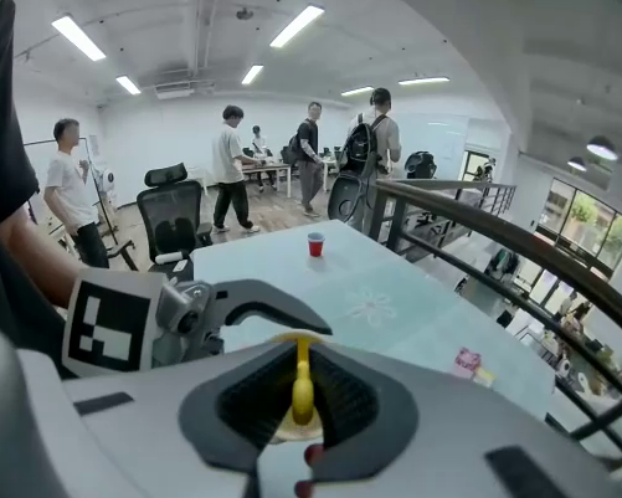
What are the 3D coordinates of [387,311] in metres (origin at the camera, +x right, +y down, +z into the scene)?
(0.229, 0.184, 0.519)

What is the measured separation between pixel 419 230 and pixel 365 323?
1.496 meters

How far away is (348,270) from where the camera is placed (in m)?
0.689

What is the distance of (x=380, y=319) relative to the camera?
494 millimetres

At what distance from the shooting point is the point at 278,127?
5102 mm

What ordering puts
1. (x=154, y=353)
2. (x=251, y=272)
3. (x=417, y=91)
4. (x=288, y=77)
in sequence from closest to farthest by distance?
(x=154, y=353)
(x=251, y=272)
(x=417, y=91)
(x=288, y=77)

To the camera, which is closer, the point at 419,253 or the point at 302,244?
the point at 302,244

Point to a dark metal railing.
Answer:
(503, 234)

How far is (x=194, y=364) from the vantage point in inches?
2.76

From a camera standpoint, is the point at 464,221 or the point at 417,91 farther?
the point at 417,91

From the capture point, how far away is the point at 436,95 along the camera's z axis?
10.766 ft

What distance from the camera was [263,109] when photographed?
4.696 m

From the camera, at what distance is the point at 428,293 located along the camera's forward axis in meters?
0.576

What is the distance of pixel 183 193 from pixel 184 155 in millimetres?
4349

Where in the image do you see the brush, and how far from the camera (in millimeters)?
(302, 383), 94 millimeters

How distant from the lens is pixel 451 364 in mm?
354

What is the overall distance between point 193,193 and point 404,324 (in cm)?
164.4

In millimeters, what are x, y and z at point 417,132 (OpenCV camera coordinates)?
(2786, -3038, 4045)

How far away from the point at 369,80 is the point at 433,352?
659.0 cm
